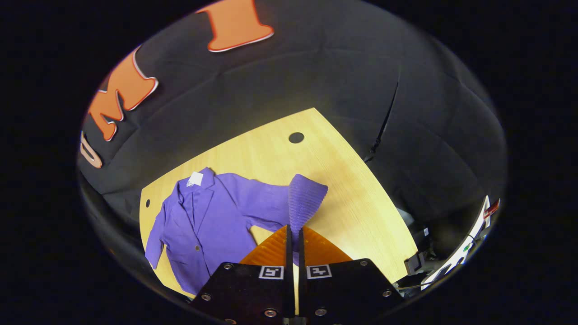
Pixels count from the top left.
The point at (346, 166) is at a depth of 40.5 centimeters.
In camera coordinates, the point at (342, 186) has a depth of 37.3 centimeters.
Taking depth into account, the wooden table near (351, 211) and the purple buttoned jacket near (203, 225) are 43.5 centimeters apart.
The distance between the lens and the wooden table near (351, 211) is 32.8 centimeters.
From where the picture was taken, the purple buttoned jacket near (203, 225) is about 36.4 centimeters away.
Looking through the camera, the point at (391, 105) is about 57.2 centimeters away.
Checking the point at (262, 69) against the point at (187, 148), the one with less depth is the point at (262, 69).
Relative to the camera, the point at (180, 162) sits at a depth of 53.6 centimeters.
